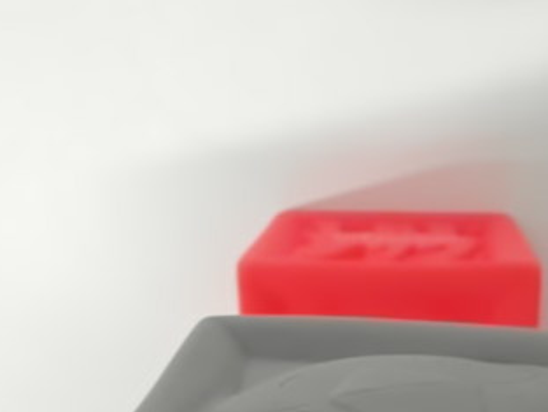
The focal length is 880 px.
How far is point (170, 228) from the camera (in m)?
0.204
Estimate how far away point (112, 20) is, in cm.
19.1
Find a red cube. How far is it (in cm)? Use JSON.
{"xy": [396, 265], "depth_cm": 15.6}
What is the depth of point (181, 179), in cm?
20.0
